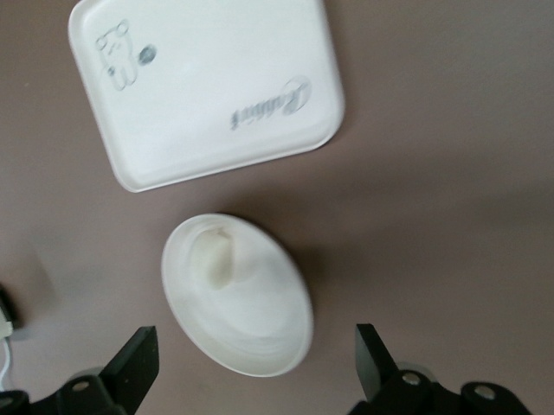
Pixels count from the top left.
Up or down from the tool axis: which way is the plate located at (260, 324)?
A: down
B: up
A
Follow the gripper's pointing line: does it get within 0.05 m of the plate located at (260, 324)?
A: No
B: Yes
A
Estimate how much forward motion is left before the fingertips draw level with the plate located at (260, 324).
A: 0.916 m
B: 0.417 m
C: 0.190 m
C
